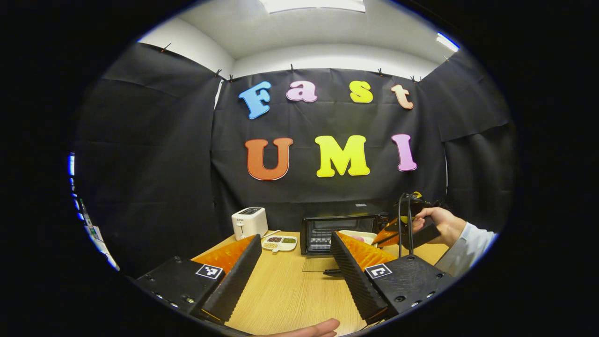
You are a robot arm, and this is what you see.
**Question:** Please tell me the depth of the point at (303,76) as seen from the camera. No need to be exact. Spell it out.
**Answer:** Thirty-eight inches

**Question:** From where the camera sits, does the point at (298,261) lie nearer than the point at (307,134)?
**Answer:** Yes

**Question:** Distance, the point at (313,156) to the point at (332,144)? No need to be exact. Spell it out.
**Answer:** Six inches

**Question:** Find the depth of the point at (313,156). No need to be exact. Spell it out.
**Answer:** Thirty-five inches

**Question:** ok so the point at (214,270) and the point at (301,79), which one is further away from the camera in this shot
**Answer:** The point at (301,79)

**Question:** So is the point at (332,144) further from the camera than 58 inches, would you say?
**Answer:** No

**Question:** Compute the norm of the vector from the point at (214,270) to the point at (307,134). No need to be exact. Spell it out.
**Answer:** Thirty-seven inches

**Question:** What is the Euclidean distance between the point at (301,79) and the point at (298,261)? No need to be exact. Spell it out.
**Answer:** Fifty-one inches

